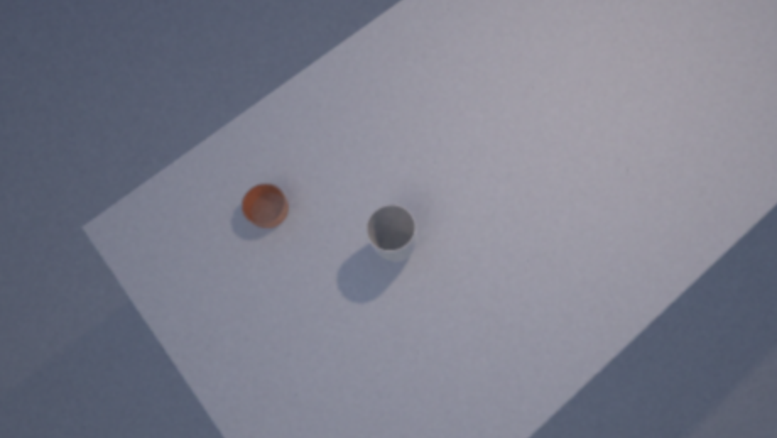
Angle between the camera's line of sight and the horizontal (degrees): 69°
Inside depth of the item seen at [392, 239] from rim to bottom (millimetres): 65 mm
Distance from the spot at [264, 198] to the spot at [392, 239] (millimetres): 170 mm
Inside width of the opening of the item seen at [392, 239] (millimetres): 51 mm
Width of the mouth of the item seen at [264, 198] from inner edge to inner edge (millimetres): 49 mm
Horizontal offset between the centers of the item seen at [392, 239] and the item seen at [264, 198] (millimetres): 166 mm
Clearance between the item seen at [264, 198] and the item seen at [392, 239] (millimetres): 114 mm
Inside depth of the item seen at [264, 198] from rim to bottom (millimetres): 21 mm
